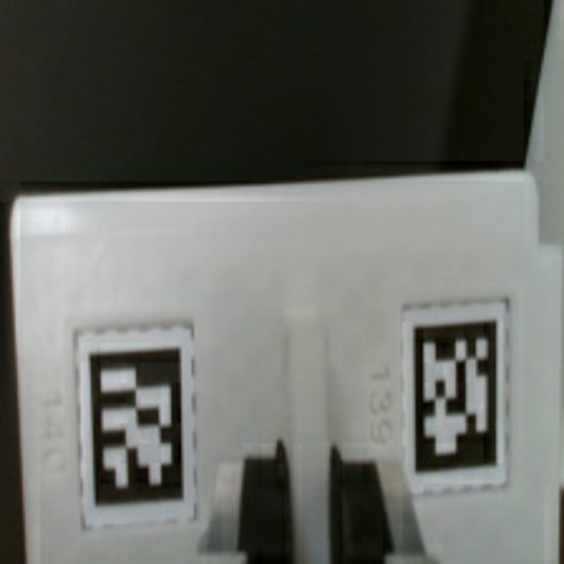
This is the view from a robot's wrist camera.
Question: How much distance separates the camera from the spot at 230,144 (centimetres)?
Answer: 12.4 cm

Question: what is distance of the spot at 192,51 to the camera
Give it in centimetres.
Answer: 12.0 cm

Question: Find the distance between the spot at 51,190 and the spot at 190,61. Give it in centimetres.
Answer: 4.5 cm

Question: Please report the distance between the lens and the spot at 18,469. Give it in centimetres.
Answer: 11.5 cm

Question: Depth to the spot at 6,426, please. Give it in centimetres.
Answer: 11.4 cm

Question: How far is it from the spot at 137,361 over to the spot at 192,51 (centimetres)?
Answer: 5.4 cm

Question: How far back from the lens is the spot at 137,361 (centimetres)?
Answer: 11.2 cm

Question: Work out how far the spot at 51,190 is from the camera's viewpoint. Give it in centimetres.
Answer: 11.5 cm

